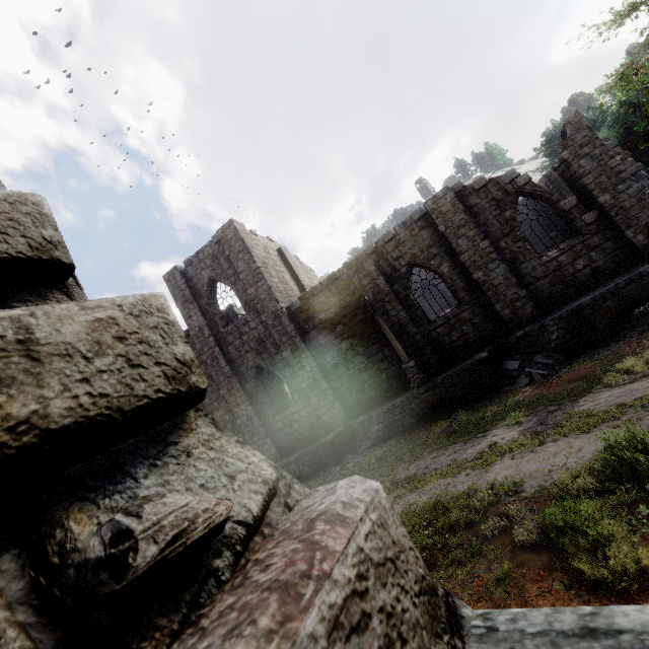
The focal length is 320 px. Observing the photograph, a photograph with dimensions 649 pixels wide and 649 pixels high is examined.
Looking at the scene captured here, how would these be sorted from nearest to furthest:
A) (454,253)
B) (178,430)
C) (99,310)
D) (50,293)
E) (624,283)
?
(99,310) → (178,430) → (50,293) → (624,283) → (454,253)

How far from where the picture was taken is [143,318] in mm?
1188

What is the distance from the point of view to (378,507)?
35.8 inches

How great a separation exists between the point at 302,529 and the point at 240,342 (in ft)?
60.9

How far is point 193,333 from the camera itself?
1942 cm

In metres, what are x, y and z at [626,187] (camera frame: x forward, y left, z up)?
(12.63, -11.74, 5.35)

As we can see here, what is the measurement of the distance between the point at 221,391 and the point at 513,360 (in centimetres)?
1506

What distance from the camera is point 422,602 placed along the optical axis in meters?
0.84

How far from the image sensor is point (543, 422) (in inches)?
338

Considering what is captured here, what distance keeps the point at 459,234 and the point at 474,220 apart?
0.95m

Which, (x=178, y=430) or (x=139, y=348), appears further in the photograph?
(x=178, y=430)

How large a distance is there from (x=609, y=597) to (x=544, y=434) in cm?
432

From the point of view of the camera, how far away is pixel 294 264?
923 inches

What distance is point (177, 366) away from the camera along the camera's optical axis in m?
1.19

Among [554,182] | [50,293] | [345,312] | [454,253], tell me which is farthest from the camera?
[554,182]

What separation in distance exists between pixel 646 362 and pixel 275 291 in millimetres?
14903

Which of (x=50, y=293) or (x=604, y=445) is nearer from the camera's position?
(x=50, y=293)

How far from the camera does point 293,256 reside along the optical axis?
26.0 meters

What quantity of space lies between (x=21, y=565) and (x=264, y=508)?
0.58m

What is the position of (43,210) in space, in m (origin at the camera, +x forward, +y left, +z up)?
(1.64, 1.43, 0.58)

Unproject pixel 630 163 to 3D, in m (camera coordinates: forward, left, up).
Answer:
(18.22, -17.17, 9.02)

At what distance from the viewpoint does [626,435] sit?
6.01 m

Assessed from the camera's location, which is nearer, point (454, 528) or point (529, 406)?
point (454, 528)
